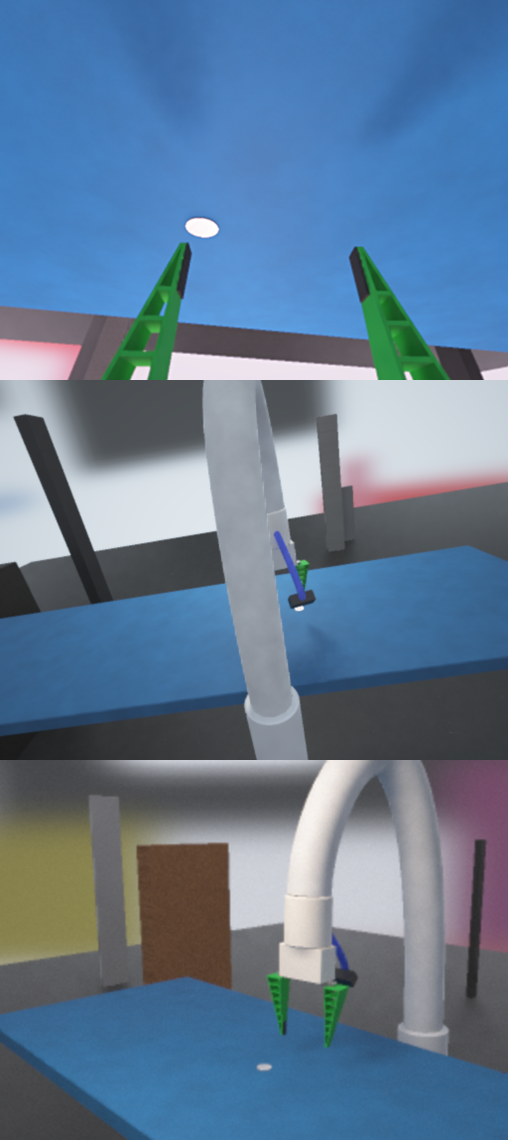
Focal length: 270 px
**Question:** Report the point-to-point distance between the coin at (202, 226) and the point at (90, 28). Give it in centimetres. Format: JSON
**Answer:** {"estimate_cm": 13.1}

**Question:** The coin at (202, 226) vs the point at (331, 300): is the first one nearer the camera? Format: JSON
**Answer:** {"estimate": true}

**Question:** Give the 3D distance separating the point at (387, 130) and the point at (150, 179). Give it in centimetres. Format: JSON
**Answer:** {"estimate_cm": 13.5}

**Question:** Quick one: depth of the point at (387, 130)? Give it in centimetres. Format: JSON
**Answer:** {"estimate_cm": 13.2}

**Question:** Tell me how far it is between the point at (331, 300) and the point at (63, 153). Give it in centimetres. Format: JSON
**Answer:** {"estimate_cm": 28.5}

**Question:** Is it the case that the point at (90, 28) is closer to the camera than the point at (472, 196)? Format: JSON
**Answer:** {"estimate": true}

